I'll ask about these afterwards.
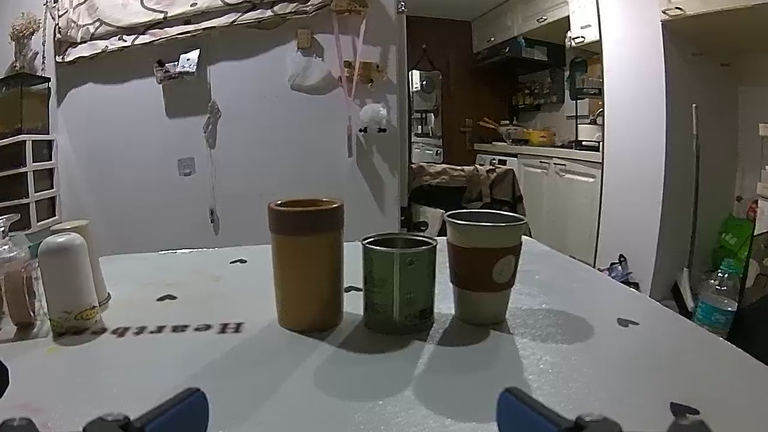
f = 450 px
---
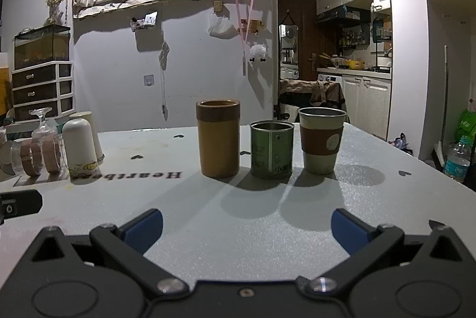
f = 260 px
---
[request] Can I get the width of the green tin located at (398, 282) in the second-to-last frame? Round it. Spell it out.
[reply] Seven centimetres
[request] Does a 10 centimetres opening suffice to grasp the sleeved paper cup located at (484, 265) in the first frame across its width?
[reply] Yep
